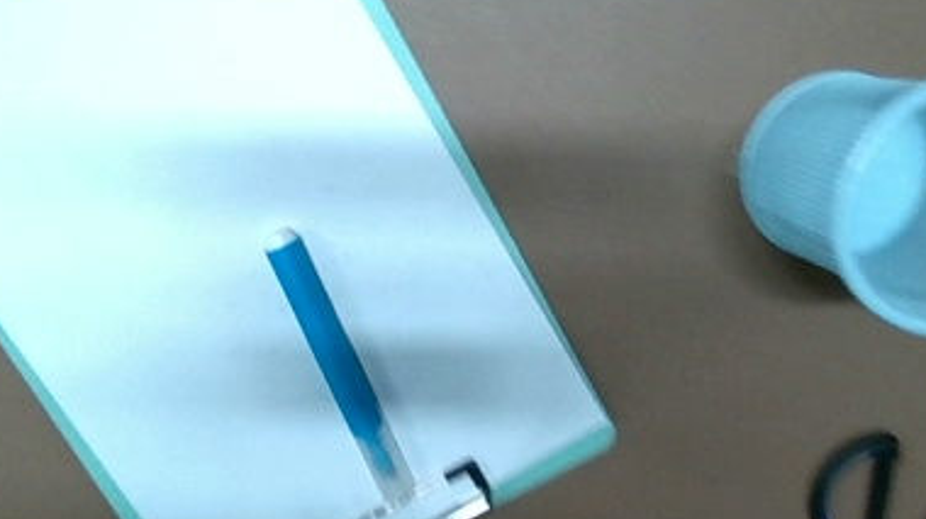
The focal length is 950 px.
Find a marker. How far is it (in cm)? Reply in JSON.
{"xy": [332, 349], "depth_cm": 41.1}
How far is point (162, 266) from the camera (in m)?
0.41
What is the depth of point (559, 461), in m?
0.44
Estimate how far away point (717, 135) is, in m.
0.41
